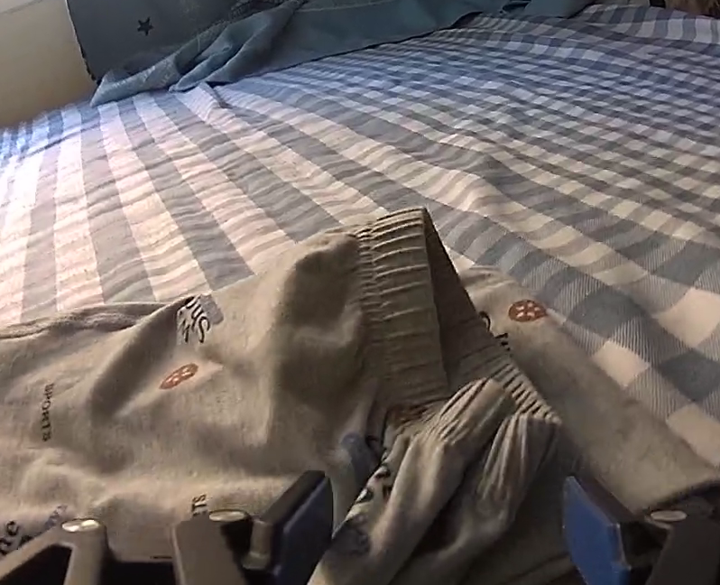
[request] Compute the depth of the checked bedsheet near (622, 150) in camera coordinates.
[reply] 17.8 in.
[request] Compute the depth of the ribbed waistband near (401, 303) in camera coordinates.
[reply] 8.2 in.
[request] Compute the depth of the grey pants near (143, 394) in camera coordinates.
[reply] 9.6 in.
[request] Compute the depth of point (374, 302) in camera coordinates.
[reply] 8.4 in.
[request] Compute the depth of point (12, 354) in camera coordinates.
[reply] 11.2 in.
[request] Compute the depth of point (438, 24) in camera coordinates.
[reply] 43.0 in.
